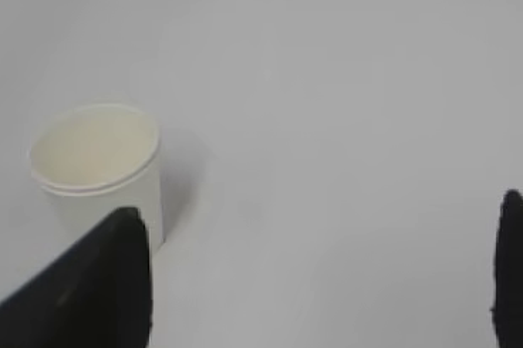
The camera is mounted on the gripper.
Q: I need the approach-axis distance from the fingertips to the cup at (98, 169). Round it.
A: 29 cm
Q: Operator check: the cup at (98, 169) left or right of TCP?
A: left
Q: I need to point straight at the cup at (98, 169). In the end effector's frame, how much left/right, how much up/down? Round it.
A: 14 cm to the left, then 15 cm down
